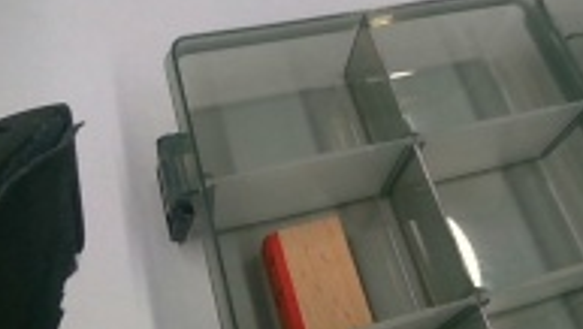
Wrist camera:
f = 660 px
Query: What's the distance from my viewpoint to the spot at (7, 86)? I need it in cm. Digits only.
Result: 23.4
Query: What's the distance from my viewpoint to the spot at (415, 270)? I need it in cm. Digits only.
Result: 22.1
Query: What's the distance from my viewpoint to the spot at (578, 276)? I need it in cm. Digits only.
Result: 20.4
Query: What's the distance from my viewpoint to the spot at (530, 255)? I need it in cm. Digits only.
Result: 22.9
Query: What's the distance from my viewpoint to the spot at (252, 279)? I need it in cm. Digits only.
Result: 21.5
